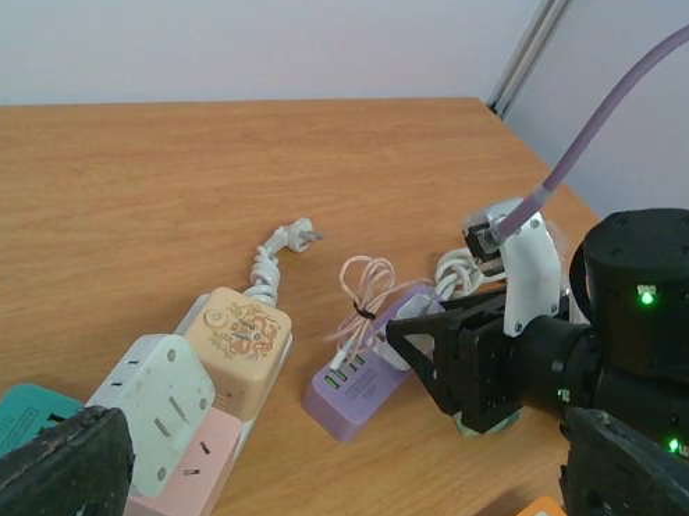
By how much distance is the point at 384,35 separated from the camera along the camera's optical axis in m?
0.697

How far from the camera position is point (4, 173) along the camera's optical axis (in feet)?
1.567

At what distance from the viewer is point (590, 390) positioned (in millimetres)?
287

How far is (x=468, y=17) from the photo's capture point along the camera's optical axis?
737 millimetres

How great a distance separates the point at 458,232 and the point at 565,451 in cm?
25.3

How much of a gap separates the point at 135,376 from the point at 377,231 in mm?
365

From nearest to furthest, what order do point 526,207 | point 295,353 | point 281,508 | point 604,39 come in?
point 526,207, point 281,508, point 295,353, point 604,39

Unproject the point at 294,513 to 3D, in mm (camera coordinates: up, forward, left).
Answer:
(-166, 355, 33)

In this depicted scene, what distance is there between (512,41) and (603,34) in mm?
128

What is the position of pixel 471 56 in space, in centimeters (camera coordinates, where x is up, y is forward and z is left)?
(29.8, 79.8, -18.7)

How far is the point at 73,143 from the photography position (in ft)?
1.732

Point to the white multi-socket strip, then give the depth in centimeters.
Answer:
(164,398), 25.2 centimeters

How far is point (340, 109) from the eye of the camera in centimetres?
71.9

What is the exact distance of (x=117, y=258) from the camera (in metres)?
0.451

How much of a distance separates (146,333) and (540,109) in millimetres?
691

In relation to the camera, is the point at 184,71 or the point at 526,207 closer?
the point at 526,207

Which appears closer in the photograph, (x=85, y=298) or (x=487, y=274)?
(x=487, y=274)

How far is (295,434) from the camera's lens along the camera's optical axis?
0.392 m

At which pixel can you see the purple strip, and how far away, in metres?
(366, 384), 0.402 metres
